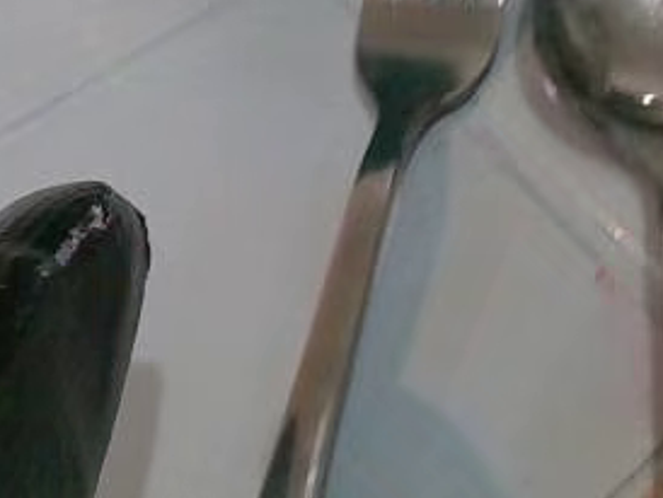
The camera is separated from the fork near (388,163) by 13.6 cm.
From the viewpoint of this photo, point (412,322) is 12.2 cm away.
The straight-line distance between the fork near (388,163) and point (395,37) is 2.7 cm.
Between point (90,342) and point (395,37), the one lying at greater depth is point (395,37).
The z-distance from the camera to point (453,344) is 12.0 cm.
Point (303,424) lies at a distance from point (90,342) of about 3.5 cm.
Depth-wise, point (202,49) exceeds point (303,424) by 5.0 cm.
